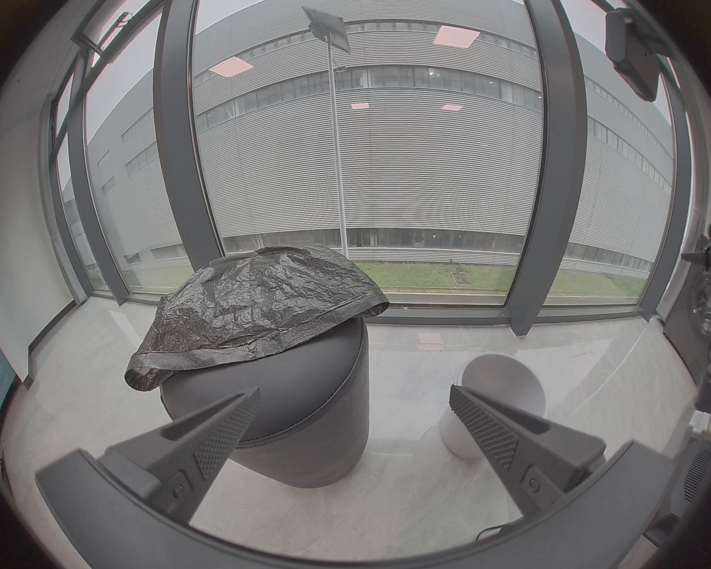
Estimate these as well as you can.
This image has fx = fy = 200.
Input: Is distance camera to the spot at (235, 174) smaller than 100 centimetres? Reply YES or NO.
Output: YES
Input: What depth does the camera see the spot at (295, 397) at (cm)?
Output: 16.8
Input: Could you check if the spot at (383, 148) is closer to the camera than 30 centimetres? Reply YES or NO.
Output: NO
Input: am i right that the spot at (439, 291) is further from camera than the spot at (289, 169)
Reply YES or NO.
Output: YES
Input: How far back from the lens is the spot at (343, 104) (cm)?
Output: 53.9
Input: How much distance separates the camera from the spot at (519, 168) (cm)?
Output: 56.5
